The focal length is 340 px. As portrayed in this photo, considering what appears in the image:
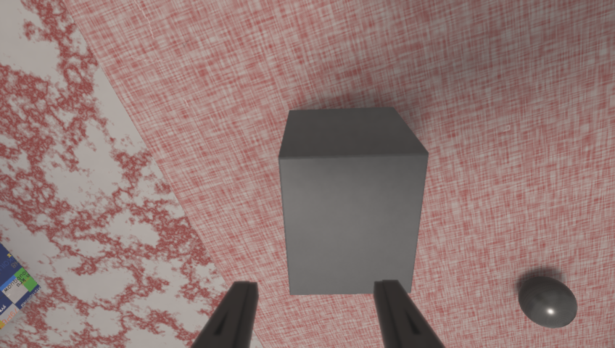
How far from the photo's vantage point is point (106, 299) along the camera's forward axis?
4.414ft

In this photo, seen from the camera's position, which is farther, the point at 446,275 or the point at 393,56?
the point at 446,275

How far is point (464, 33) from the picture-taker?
0.208 m

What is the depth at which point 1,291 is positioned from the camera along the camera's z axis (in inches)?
46.61

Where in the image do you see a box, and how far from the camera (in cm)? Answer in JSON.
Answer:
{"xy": [350, 199], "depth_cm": 16.8}

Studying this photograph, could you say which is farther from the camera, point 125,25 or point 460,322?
point 460,322

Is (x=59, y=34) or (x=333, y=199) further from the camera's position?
(x=59, y=34)

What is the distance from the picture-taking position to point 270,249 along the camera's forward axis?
28.5 cm

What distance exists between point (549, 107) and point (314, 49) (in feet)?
0.530

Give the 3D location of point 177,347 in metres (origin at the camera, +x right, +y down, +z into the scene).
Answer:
(-0.562, 0.750, 1.468)

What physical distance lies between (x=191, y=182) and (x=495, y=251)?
25.2 cm

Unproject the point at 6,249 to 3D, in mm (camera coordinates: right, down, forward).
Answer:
(-1096, 276, 1239)

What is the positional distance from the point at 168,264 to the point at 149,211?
233 millimetres

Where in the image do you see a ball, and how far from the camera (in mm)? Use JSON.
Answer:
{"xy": [547, 301], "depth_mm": 262}

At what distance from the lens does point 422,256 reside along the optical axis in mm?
285

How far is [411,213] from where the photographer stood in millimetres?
171

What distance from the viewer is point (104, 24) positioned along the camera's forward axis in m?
0.209

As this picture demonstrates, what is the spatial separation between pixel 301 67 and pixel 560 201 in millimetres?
220

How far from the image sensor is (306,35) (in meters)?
0.210
